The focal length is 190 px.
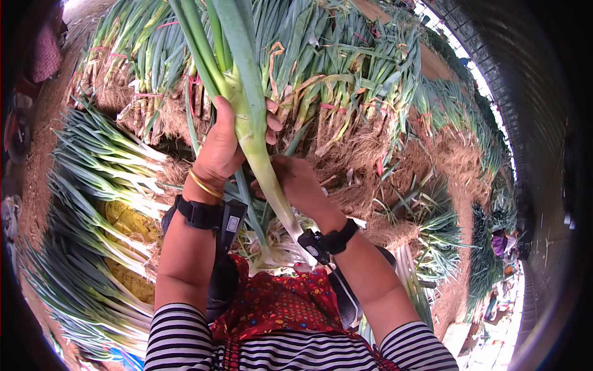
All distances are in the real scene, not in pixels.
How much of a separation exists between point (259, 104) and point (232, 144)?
0.06 metres

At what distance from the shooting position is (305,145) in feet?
2.51

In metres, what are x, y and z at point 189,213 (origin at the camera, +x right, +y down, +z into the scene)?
(-0.137, 0.045, 0.232)

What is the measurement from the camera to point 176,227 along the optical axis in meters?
0.23

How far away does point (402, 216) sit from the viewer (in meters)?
1.09

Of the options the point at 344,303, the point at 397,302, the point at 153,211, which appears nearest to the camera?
the point at 397,302

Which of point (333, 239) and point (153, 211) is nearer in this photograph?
point (333, 239)

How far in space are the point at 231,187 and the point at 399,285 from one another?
0.60m

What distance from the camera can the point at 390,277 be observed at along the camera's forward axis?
254 mm

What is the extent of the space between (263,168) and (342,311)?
0.44 m

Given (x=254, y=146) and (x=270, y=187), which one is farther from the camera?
(x=270, y=187)

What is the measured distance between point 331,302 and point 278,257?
28.8 cm

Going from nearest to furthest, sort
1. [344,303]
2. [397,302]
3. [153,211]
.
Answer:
[397,302] < [344,303] < [153,211]

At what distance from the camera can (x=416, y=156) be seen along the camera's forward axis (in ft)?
4.15

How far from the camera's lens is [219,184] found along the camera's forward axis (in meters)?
0.26

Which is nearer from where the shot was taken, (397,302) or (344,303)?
(397,302)

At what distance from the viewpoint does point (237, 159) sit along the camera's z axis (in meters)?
0.26

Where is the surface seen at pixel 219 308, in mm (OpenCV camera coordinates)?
(-145, 268, 314)

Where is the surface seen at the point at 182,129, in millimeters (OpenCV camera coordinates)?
(-399, -194, 616)

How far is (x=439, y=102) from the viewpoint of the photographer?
1.36 m

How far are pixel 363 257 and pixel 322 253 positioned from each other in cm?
7.6

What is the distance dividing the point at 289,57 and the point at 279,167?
0.51 meters

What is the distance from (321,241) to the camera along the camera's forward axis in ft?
1.00
